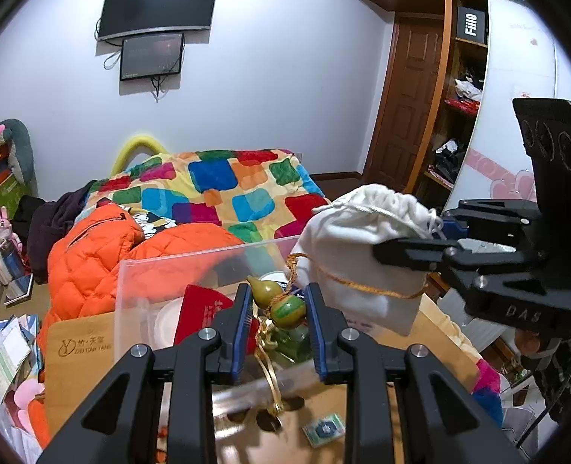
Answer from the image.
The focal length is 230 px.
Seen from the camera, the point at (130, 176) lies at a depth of 74.3 cm.
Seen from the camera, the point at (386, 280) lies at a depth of 13.5 cm.
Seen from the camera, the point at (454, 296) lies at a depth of 80.9 cm.
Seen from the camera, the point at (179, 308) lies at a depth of 17.9 cm.
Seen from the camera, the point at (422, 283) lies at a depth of 12.7 cm.
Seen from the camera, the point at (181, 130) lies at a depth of 137.8 cm.
